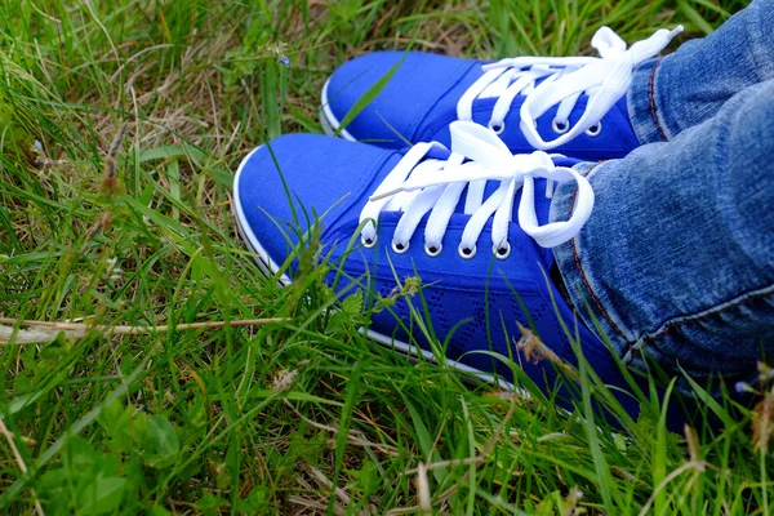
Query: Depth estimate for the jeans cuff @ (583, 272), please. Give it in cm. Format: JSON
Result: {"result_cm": 54}
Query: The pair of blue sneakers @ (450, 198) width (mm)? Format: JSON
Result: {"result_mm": 199}
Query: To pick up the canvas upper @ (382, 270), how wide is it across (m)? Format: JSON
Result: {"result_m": 0.10}
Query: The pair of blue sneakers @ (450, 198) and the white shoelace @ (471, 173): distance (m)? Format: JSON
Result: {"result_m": 0.02}
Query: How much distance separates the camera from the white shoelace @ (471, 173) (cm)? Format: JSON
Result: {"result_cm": 58}
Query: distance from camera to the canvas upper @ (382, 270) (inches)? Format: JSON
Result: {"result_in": 23}
